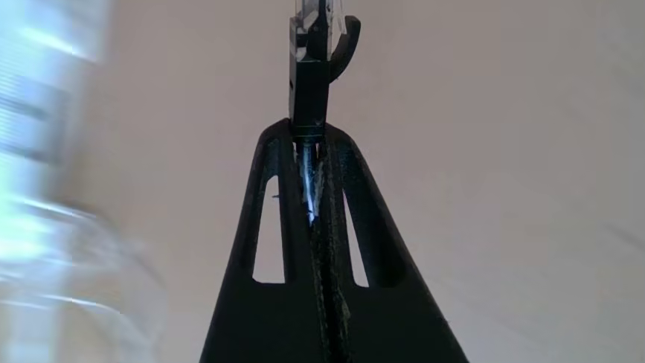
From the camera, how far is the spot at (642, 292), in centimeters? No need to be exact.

28 centimeters

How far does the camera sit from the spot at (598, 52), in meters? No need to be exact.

0.26 meters

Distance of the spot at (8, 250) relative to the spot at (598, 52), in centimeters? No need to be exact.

42 centimeters

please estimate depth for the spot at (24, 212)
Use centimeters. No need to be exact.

35 centimeters

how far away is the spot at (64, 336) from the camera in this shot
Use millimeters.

377 millimeters

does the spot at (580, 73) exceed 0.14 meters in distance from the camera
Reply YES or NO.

YES

